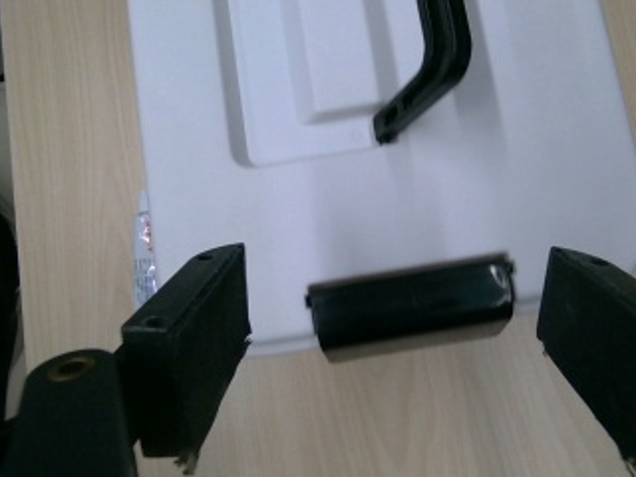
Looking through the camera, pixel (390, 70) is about 16 centimetres away.
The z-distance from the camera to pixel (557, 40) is 15 centimetres.
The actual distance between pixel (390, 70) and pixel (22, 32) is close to 32 centimetres.
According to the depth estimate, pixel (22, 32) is 34 centimetres from the camera.
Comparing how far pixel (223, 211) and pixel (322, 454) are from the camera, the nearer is pixel (223, 211).
